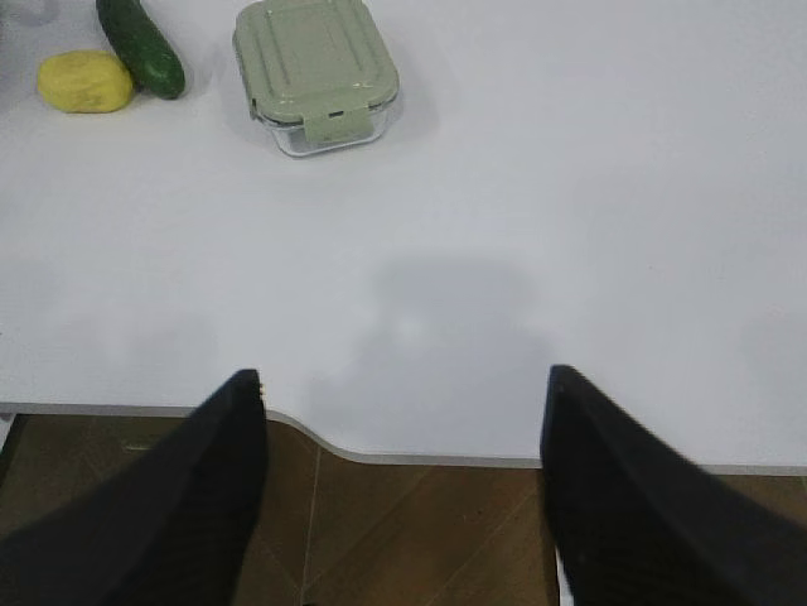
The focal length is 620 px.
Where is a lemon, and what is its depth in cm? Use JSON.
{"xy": [85, 80], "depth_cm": 47.2}
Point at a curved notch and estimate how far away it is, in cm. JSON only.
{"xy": [339, 448], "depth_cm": 34.2}
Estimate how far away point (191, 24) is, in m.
0.557
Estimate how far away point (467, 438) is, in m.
0.342
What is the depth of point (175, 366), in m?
0.371
